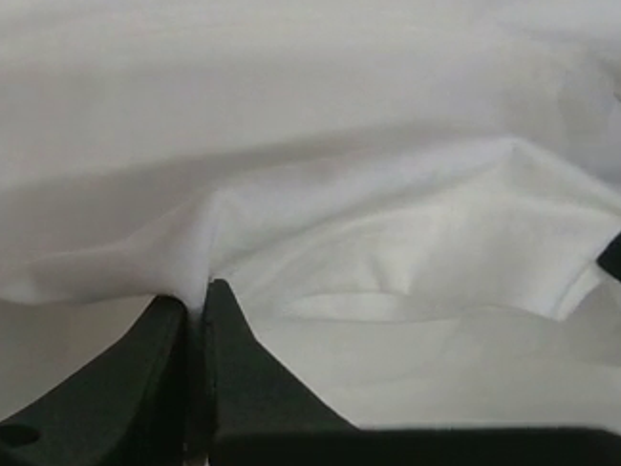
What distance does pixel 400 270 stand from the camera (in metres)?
0.22

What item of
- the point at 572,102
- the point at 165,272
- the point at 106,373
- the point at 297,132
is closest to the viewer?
the point at 106,373

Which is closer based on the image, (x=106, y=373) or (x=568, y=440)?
(x=568, y=440)

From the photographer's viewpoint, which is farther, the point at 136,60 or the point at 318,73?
the point at 318,73

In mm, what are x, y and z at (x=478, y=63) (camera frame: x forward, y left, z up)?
(272, -59, 60)

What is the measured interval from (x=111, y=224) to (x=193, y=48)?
5.8cm

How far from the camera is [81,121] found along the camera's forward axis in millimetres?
207

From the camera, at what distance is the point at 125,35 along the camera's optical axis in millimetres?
210

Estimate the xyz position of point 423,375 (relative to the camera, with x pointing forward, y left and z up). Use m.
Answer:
(0.268, -0.038, -0.049)

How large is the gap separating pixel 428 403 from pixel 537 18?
146mm

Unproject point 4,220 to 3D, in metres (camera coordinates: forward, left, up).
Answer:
(0.199, 0.085, 0.003)

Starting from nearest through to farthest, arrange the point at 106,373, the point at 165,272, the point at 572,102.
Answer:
1. the point at 106,373
2. the point at 165,272
3. the point at 572,102

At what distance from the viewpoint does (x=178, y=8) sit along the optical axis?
0.22 metres

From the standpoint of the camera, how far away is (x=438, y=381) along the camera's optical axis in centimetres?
27.3

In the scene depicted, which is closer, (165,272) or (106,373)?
(106,373)

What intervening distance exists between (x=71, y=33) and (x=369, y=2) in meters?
0.10

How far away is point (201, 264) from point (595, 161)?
8.12 inches

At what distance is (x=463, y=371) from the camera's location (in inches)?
10.92

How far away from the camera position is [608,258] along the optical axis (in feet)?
0.69

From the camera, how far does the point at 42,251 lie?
0.20m

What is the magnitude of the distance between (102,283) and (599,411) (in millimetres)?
229

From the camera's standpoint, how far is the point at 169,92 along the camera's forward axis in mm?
218

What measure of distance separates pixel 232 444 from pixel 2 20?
0.624 ft
